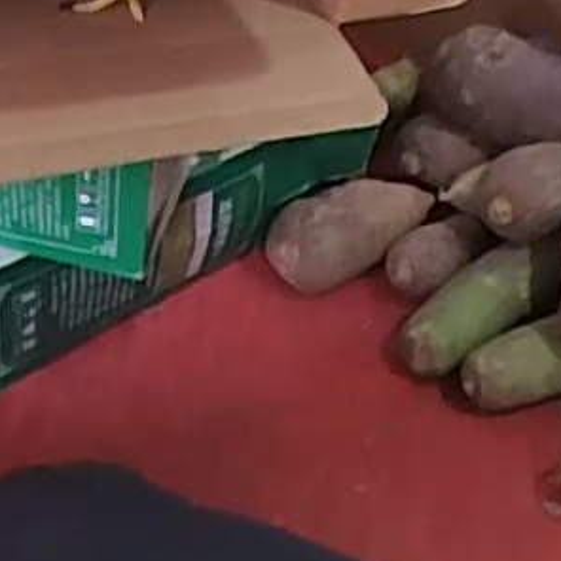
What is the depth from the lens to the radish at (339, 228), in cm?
87.5
